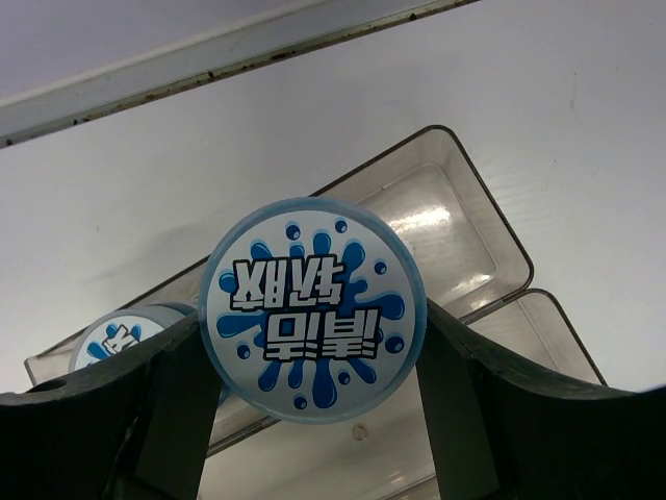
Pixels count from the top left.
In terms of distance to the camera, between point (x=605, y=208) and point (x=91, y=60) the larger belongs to point (x=91, y=60).
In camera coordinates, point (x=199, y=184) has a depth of twenty-six centimetres.
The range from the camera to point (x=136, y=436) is eight centimetres.
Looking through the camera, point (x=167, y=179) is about twenty-six centimetres away.
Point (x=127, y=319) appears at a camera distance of eighteen centimetres.
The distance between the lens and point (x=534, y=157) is twenty-three centimetres.
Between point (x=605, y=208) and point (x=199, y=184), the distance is twenty-three centimetres.
